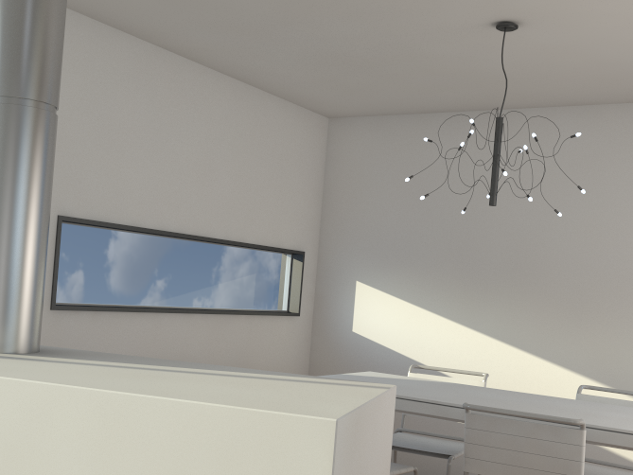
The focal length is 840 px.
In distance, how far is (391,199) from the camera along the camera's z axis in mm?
5205

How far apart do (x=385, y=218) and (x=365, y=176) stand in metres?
0.30

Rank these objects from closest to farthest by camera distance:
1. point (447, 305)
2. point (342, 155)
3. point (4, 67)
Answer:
point (4, 67) < point (447, 305) < point (342, 155)

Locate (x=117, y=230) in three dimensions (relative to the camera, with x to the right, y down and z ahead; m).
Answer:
(-0.95, -0.03, 3.97)

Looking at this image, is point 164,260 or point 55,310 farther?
point 164,260

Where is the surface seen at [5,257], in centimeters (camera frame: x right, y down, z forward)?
(-88, 6, 232)

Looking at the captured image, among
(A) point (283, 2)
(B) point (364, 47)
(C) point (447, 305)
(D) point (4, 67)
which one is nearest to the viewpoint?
(D) point (4, 67)

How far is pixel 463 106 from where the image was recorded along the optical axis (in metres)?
4.89

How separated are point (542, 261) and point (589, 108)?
86cm

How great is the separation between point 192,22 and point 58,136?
0.76 m

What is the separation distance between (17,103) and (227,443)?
124 centimetres

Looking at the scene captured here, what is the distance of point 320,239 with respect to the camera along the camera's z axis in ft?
17.8

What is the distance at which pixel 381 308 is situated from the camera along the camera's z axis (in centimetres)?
516

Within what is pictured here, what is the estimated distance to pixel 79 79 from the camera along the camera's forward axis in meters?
3.64

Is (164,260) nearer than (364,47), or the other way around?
(364,47)

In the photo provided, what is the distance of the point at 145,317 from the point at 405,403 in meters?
1.53

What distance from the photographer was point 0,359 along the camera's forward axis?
2164mm

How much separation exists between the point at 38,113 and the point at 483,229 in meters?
3.07

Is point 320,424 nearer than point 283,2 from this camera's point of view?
Yes

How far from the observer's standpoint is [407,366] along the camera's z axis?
5.04 m

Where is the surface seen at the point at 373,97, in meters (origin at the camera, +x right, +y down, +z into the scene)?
(0.32, -0.79, 4.83)

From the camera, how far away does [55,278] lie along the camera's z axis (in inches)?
139

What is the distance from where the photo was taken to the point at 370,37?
3.71 meters
